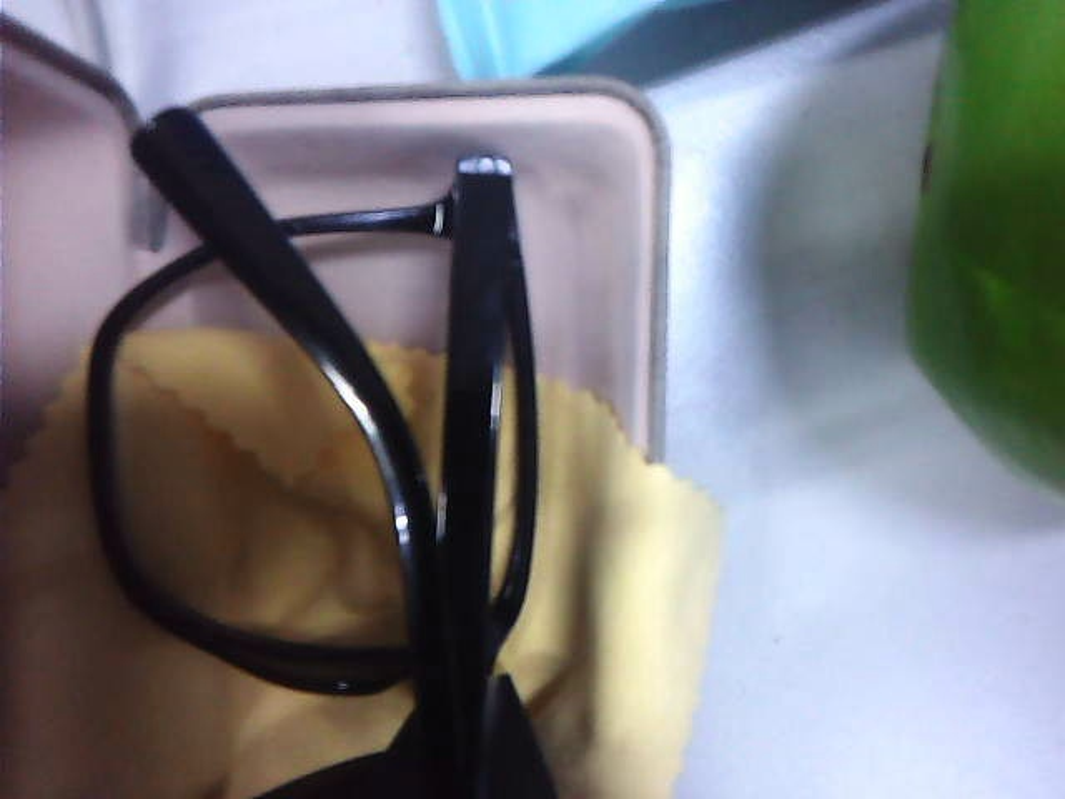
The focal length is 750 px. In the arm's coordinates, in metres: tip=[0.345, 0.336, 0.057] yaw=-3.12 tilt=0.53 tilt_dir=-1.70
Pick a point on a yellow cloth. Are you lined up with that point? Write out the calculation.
Yellow cloth: pixel (649, 583)
Spot straight below the gripper: (471, 691)
Error right in the picture ≈ 0.025 m
Error up in the picture ≈ 0.010 m
Picture right, in the arm's axes = (cos(yaw), sin(yaw)) = (cos(-3.12), sin(-3.12)) = (-1.000, -0.022)
Picture up, in the arm's axes = (-sin(yaw), cos(yaw)) = (0.022, -1.000)
Move = error right * picture right + error up * picture up = 0.025 * (-1.000, -0.022) + 0.010 * (0.022, -1.000) = (-0.025, -0.011) m
Goal = tip + move = (0.345, 0.336) + (-0.025, -0.011) = (0.320, 0.325) m
Length of the move = sqrt((-0.025)^2 + (-0.011)^2) = 0.027 m
Lined up (within 0.02 m)? 0.027 >= 0.02, so no
